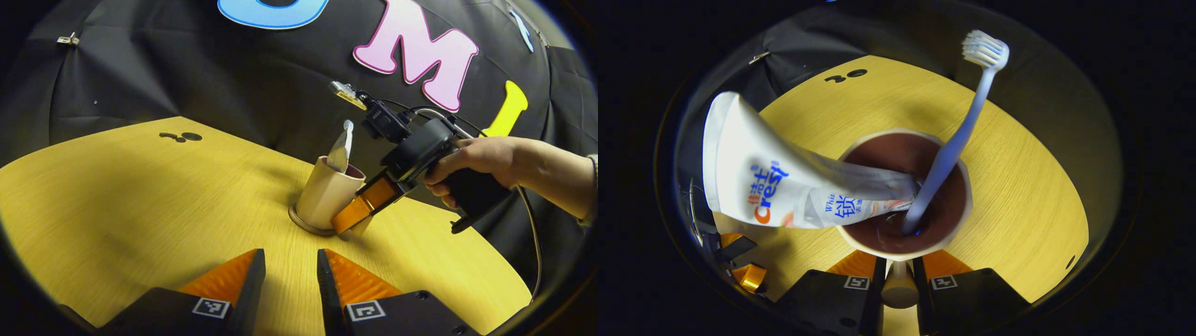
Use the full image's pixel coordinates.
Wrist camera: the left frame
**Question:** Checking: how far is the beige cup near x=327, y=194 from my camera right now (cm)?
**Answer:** 27.7 cm

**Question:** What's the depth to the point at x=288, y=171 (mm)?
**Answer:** 494 mm

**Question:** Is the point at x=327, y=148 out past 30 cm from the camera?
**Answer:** yep

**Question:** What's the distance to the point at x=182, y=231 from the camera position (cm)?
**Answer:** 19.3 cm

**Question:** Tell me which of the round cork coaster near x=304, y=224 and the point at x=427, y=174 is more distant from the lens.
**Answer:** the round cork coaster near x=304, y=224

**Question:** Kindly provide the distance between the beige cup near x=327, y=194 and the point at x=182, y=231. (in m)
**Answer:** 0.191 m

